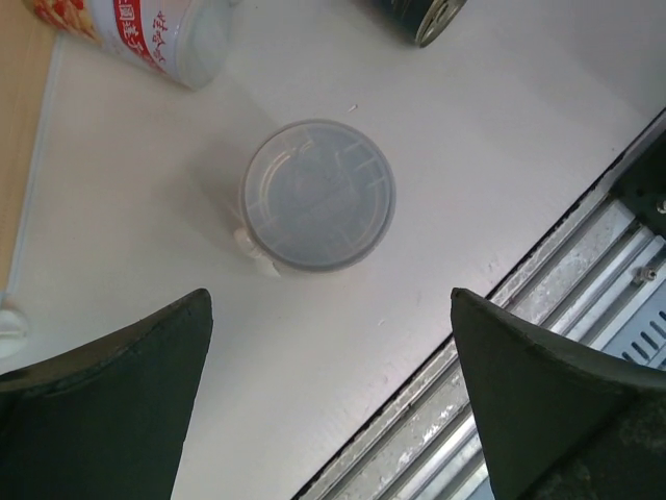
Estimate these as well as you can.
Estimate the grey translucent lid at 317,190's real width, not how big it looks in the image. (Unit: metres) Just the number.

0.062

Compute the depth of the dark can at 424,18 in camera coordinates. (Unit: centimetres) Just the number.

27.6

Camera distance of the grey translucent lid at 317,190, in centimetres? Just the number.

16.9

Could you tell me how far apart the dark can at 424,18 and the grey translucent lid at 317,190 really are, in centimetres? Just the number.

18.5

